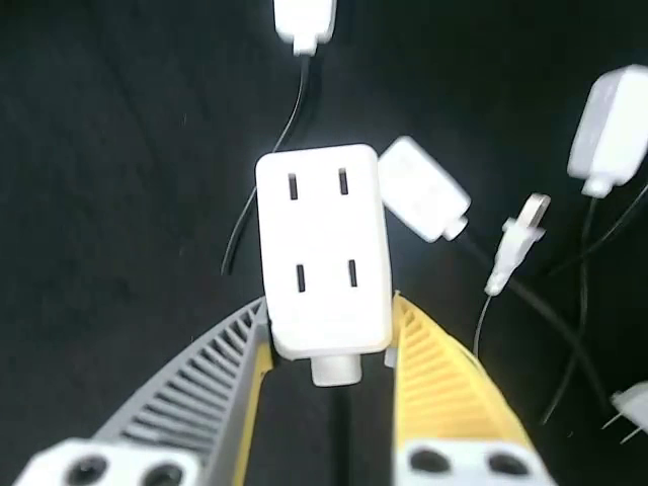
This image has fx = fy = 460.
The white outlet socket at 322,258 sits 11.7cm from the camera.
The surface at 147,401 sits 8.8cm from the camera.
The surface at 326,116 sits 24.9cm from the camera.
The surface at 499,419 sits 8.3cm from the camera.
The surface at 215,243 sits 26.6cm from the camera.
